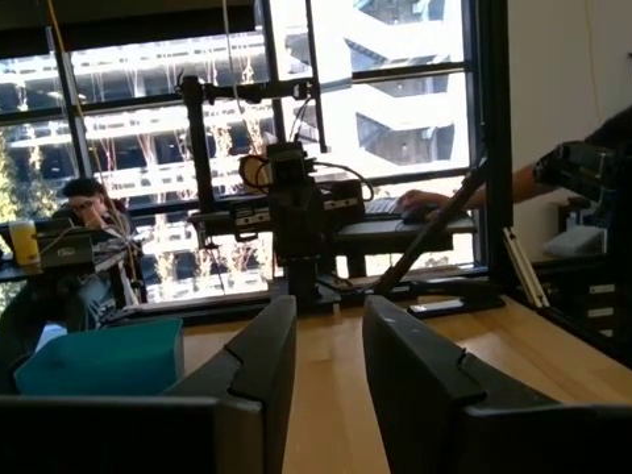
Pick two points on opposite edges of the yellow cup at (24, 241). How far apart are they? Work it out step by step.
True span ≈ 21.6 cm
Opposite edges: (21, 222), (28, 265)
Span in pixels = √((28 − 21)² + (265 − 222)²) = 44 px
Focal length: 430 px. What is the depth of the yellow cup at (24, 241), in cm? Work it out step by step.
Depth = focal length × true span / span in pixels = 430 × 21.6 / 44 = 211.1 cm
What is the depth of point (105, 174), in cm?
335.2
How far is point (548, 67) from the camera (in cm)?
314.6
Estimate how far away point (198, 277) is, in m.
3.449
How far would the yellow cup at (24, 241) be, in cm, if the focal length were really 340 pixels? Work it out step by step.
Depth = focal length × true span / span in pixels = 340 × 21.6 / 44 = 166.9 cm
